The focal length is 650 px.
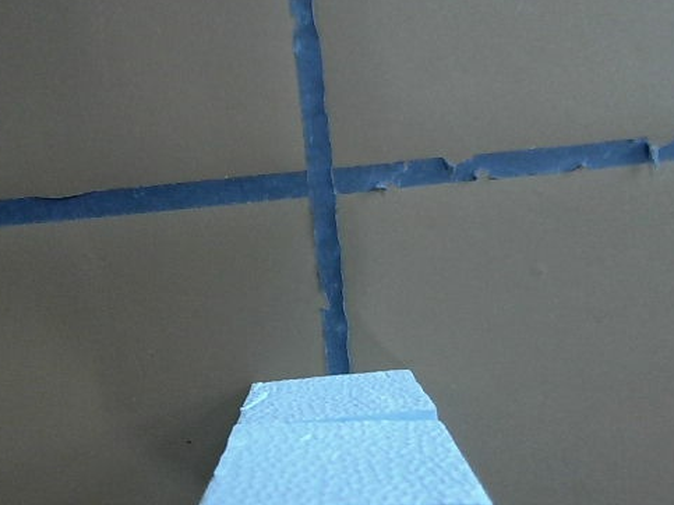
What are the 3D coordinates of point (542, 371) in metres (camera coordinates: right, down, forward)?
(0.078, 0.046, 0.249)

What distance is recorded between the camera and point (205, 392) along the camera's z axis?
24.4cm

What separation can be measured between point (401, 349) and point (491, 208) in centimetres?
6.4

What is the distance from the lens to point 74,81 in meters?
0.238

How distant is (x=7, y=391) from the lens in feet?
0.791

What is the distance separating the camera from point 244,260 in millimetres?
243

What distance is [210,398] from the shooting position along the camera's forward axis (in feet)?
0.801

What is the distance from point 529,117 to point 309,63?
0.086 m

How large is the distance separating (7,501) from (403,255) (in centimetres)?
17.4

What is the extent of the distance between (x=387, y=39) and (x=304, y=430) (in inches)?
5.79

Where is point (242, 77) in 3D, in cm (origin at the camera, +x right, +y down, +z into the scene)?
(-3.5, -6.5, 24.1)

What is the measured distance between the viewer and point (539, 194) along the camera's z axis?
0.247m

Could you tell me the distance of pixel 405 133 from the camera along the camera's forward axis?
24.4 centimetres

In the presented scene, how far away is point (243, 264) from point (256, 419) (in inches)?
2.54

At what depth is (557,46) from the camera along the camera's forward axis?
245 millimetres

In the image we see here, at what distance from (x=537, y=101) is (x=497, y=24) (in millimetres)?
33

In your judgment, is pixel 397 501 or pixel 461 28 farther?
pixel 461 28

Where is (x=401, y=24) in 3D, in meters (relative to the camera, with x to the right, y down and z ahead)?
(0.024, -0.086, 0.243)

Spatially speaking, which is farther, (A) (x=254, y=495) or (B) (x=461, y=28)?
(B) (x=461, y=28)

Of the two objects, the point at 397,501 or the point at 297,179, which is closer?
the point at 397,501

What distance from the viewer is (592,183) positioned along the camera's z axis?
24.8 centimetres
